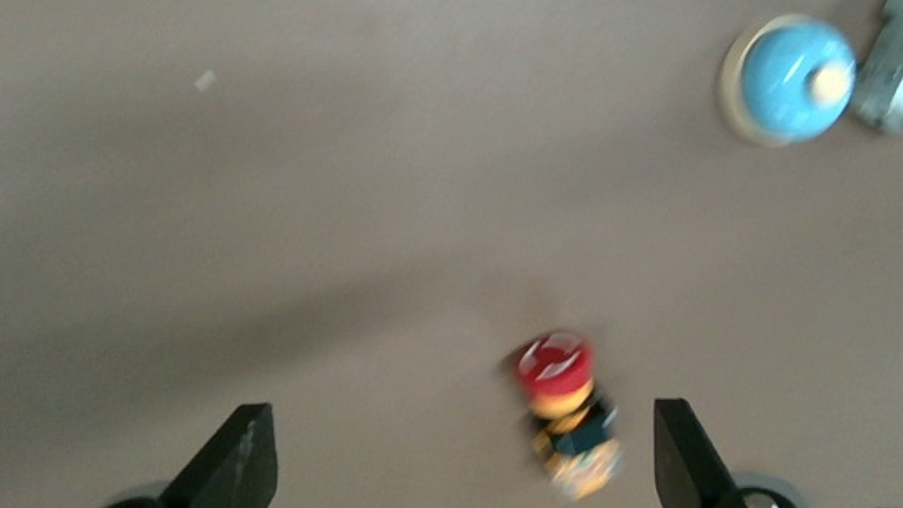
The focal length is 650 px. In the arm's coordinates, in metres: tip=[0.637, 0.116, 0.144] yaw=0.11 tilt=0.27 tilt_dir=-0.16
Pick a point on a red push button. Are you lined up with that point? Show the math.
Red push button: at (560, 417)
Spot straight below the gripper: (398, 248)
Gap right in the image ≈ 0.073 m
Gap up in the image ≈ -0.088 m
Image right, in the arm's axes = (cos(yaw), sin(yaw)) = (cos(0.11), sin(0.11)) = (0.994, 0.110)
Image up, in the arm's axes = (-sin(yaw), cos(yaw)) = (-0.110, 0.994)
Move = gap right × image right + gap up × image up = 0.073 × (0.994, 0.110) + (-0.088) × (-0.110, 0.994) = (0.082, -0.079) m
Goal = tip + move = (0.637, 0.116) + (0.082, -0.079) = (0.719, 0.037) m
Distance to move = √(0.082² + (-0.079)²) = 0.114 m
Lined up (within 0.02 m)? 0.114 ≥ 0.02, so no
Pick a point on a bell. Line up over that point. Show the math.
Bell: at (790, 82)
Spot straight below the gripper: (398, 248)
Gap right in the image ≈ 0.186 m
Gap up in the image ≈ 0.074 m
Image right, in the arm's axes = (cos(yaw), sin(yaw)) = (cos(0.11), sin(0.11)) = (0.994, 0.110)
Image up, in the arm's axes = (-sin(yaw), cos(yaw)) = (-0.110, 0.994)
Move = gap right × image right + gap up × image up = 0.186 × (0.994, 0.110) + 0.074 × (-0.110, 0.994) = (0.177, 0.094) m
Goal = tip + move = (0.637, 0.116) + (0.177, 0.094) = (0.814, 0.210) m
Distance to move = √(0.177² + 0.094²) = 0.200 m
Already lined up (within 0.02 m)? 0.200 ≥ 0.02, so no
